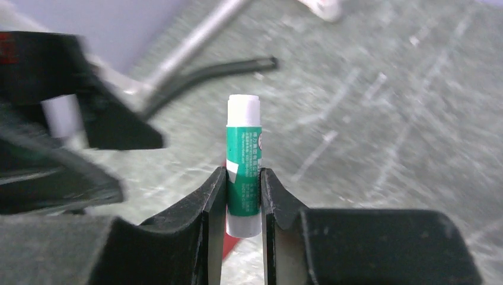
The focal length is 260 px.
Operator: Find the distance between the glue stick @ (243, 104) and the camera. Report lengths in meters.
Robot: 0.136 meters
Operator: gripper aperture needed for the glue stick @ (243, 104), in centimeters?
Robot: 1.8 centimeters
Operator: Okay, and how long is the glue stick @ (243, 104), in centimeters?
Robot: 7.9 centimeters
